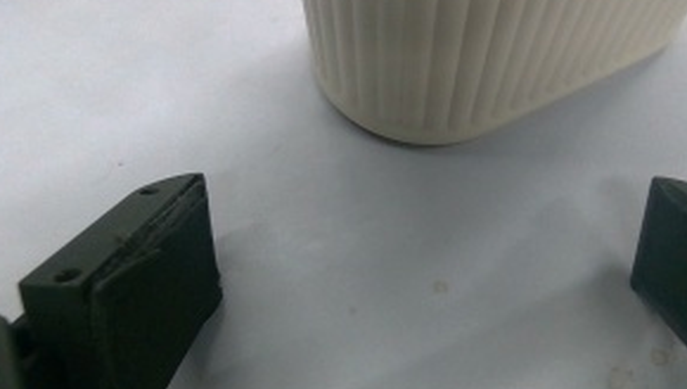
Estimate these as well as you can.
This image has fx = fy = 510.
I need to know if the spot at pixel (335, 240) is closer than 28 cm to the camera. (yes/no) yes
How far into the scene is the spot at pixel (67, 212), counting from the camera? Roughly is fine. Reply in plain English. About 15 cm.
How far is the spot at pixel (652, 141) from me, looking through this camera? Roughly is fine. Reply in plain English. Depth: 14 cm.
What's the depth to the spot at pixel (100, 84)? Roughly is fine. Reply in plain English. 17 cm.
Work out how far the spot at pixel (266, 345) is from the camera's viewpoint. Roughly is fine. Reply in plain English. The depth is 13 cm.
